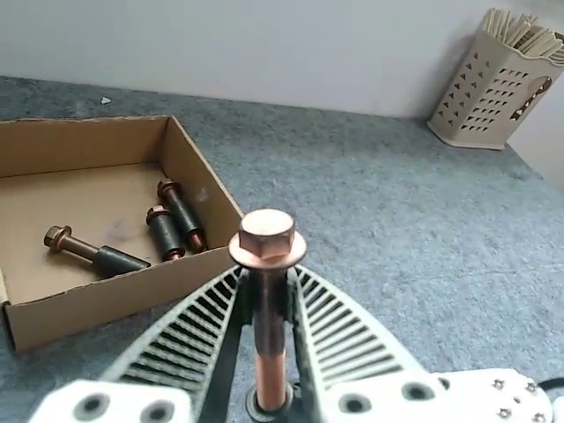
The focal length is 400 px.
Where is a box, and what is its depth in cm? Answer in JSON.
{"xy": [105, 295], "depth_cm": 23.1}
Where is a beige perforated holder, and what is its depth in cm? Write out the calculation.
Pixel: (494, 84)
Endpoints: (466, 146), (519, 52)
Size in pixels = sqrt((519 - 466)^2 + (146 - 52)^2) = 108 px
True size: about 15.4 cm
Distance = focal length * true size / size in pixels = 400 * 15.4 / 108 = 57.0 cm
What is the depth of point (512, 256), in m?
0.459
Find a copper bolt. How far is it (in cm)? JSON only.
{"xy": [267, 304], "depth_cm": 11.2}
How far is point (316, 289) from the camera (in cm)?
10.8
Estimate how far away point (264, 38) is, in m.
0.477
